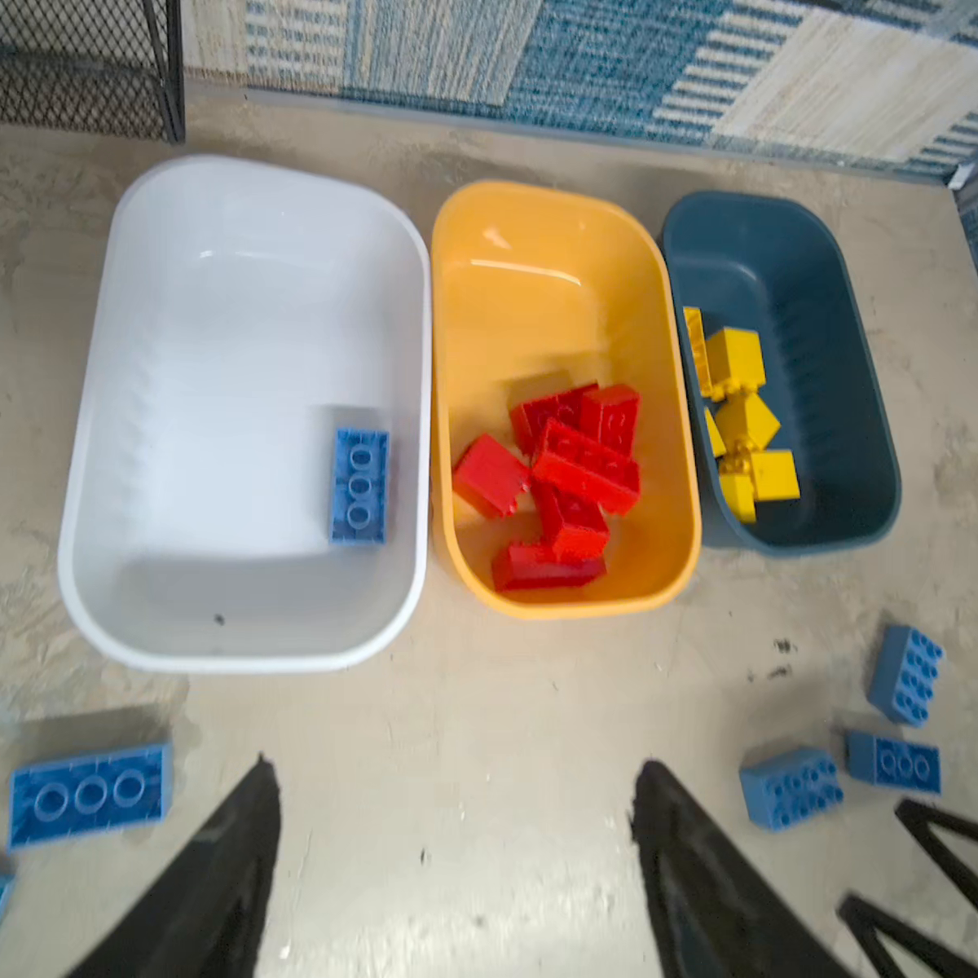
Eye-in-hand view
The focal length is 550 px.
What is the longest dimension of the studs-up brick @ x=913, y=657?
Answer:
roughly 6.8 cm
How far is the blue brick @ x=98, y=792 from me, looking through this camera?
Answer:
roughly 26.2 cm
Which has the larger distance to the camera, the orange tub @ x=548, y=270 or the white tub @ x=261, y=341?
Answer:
the orange tub
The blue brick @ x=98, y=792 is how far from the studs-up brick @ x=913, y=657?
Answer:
roughly 54.0 cm
